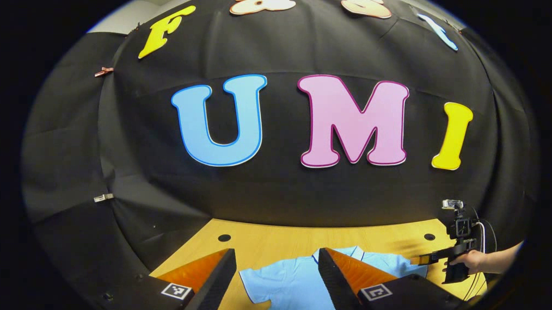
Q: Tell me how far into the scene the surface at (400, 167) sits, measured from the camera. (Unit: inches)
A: 19.2 inches.
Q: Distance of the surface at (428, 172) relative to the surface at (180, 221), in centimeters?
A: 108.8 centimeters.
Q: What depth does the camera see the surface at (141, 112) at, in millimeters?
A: 547 millimeters.
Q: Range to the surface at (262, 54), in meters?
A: 0.461 meters.
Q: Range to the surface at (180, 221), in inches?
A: 27.3 inches.
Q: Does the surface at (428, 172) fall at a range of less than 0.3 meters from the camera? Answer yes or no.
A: No.
